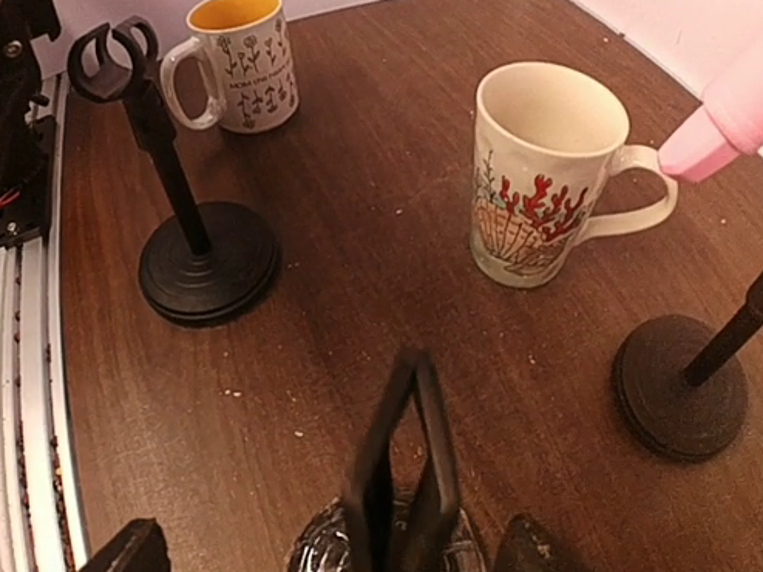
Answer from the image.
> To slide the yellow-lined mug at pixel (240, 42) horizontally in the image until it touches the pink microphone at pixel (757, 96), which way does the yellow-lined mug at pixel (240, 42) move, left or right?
Right.
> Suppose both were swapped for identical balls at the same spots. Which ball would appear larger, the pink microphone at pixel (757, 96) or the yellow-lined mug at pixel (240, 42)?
The pink microphone.
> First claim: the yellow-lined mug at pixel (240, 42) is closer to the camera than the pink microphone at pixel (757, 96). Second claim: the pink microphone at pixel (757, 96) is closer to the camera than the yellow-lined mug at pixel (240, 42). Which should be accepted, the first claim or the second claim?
The second claim.
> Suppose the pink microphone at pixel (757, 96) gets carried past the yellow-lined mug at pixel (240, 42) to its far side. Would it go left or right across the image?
Left.
